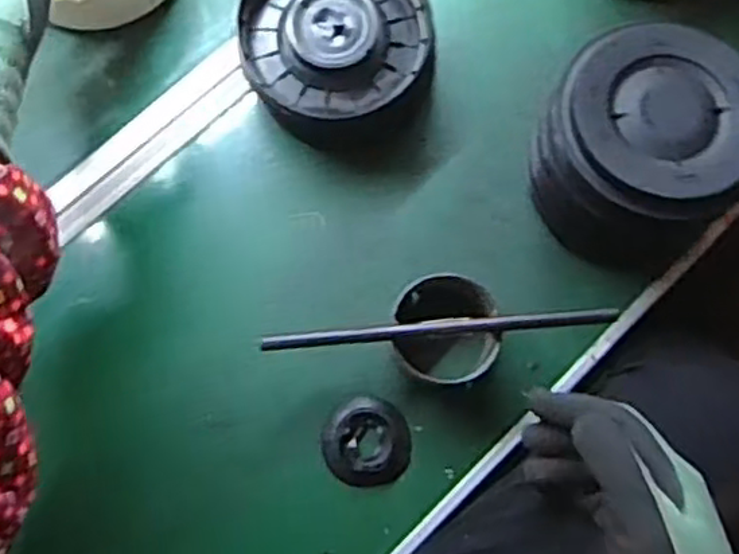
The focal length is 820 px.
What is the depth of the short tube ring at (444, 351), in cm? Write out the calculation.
Endpoints: (446, 274), (446, 389)
True size ≈ 7.9 cm
Size in pixels = 389 − 274 = 115 px
Depth = focal length × true size ÷ size in pixels = 820 × 7.9 ÷ 115 = 56.3 cm
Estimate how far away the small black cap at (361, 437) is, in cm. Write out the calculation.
Endpoints: (366, 396), (366, 489)
True size ≈ 6.4 cm
Size in pixels = 489 − 396 = 93 px
Depth = focal length × true size ÷ size in pixels = 820 × 6.4 ÷ 93 = 56.4 cm
